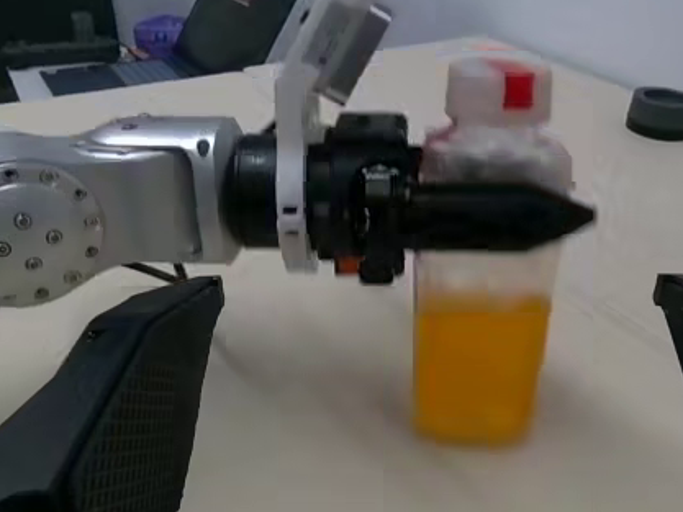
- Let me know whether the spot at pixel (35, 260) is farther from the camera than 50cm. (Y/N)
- N
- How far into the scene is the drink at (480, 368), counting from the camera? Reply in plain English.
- The drink at (480, 368) sits 27.1cm from the camera.
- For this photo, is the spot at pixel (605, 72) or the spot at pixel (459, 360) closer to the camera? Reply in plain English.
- Of the spot at pixel (605, 72) and the spot at pixel (459, 360), the one in front from the camera's view is the spot at pixel (459, 360).
